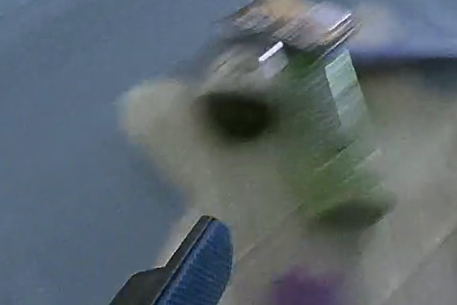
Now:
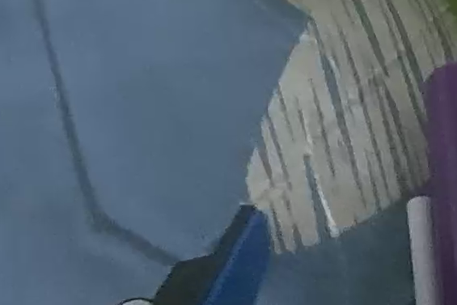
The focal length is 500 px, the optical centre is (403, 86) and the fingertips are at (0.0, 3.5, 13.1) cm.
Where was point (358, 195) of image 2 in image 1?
out of view
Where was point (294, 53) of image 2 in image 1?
[176, 227]
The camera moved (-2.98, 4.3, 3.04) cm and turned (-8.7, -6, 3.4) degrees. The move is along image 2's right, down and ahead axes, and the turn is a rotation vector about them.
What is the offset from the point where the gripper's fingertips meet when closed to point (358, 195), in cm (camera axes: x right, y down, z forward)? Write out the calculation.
In image 1: out of view, so can't triangulate
Depth by eye ≈ 12.9 cm
Right of the camera = (x - centre x) * depth / focal length = (358 - 403) * 12.9 / 500 = -1.2 cm
Down from the camera = (y - centre y) * depth / focal length = (195 - 86) * 12.9 / 500 = 2.8 cm
Offset = (right, down, depth) - fingertips = (-1.2, 2.8, 12.9) - (0.0, 3.5, 13.1) = (-1.2, -0.7, -0.2) cm
Between the fingers? yes
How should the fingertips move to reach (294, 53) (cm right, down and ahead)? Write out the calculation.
In image 1: (176, 227)
Lens distortion: too large to triangulate
Depth by eye ≈ 15.3 cm
Right of the camera = (x - centre x) * depth / focal length = (294 - 403) * 15.3 / 500 = -3.3 cm
Down from the camera = (y - centre y) * depth / focal length = (53 - 86) * 15.3 / 500 = -1.0 cm
Offset = (right, down, depth) - fingertips = (-3.3, -1.0, 15.3) - (0.0, 3.5, 13.1) = (-3.3, -4.5, 2.2) cm
Between the fingers? no
